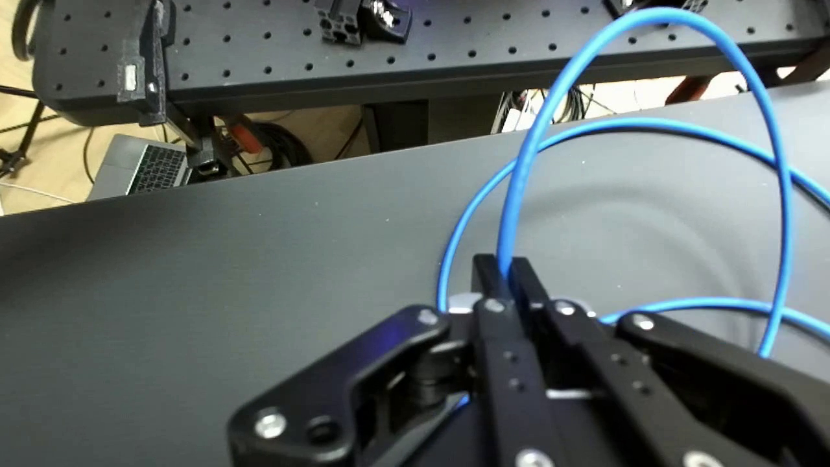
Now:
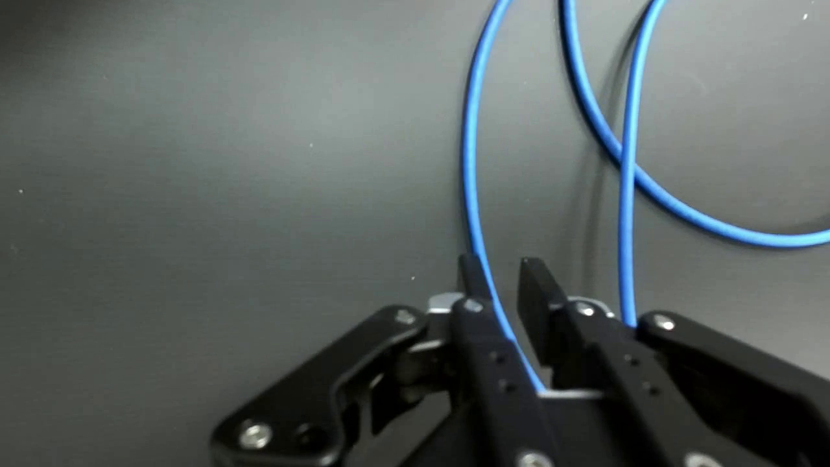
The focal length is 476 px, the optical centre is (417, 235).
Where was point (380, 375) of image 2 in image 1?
on the gripper
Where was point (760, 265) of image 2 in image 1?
out of view
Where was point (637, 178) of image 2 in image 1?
out of view
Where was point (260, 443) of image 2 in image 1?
on the gripper
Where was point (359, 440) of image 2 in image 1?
on the gripper
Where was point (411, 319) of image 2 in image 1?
on the gripper
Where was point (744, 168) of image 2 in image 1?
out of view
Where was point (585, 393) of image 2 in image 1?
on the gripper
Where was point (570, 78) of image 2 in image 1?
hidden
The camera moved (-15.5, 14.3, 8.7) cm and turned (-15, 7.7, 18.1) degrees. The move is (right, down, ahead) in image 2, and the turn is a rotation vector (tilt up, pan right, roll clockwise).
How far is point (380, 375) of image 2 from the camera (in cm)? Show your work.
Match in image 1: it moves with the camera, so can't triangulate
Depth ~ 10.5 cm
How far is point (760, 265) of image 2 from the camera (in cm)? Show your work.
Match in image 1: out of view, so can't triangulate
Depth ~ 23.7 cm
